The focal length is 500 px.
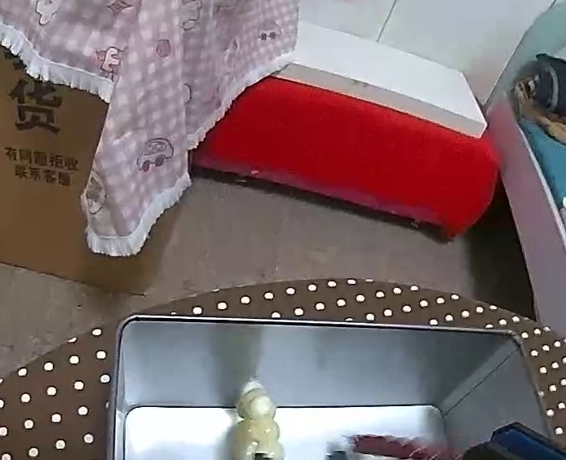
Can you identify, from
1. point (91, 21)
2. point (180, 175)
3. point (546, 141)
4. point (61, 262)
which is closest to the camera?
point (91, 21)

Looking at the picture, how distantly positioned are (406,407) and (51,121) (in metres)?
0.771

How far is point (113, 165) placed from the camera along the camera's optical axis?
63.4 centimetres

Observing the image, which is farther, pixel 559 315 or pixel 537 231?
pixel 537 231

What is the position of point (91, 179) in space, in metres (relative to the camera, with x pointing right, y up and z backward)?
(-0.264, 0.080, -0.670)

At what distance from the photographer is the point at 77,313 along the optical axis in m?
1.007

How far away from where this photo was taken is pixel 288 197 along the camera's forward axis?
4.571 ft

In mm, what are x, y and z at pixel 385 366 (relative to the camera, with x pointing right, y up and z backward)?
(39, -51, -182)

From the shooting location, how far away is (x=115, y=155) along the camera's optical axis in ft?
2.064

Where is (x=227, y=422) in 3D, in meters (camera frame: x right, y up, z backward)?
(-0.023, -0.075, -0.189)

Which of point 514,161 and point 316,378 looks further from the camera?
point 514,161

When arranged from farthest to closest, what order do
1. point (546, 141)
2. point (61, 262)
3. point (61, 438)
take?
point (546, 141) → point (61, 262) → point (61, 438)

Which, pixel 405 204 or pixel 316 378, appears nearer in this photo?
pixel 316 378

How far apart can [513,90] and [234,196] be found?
840 millimetres

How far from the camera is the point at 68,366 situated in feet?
0.643

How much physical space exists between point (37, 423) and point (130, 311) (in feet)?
2.957

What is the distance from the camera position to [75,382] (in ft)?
0.630

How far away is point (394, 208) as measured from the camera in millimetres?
1345

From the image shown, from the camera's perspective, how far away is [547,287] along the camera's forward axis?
936 millimetres

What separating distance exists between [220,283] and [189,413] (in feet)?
3.172

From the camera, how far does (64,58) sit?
600 mm

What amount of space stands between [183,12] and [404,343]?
1.950ft

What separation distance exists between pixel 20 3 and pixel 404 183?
3.210 ft
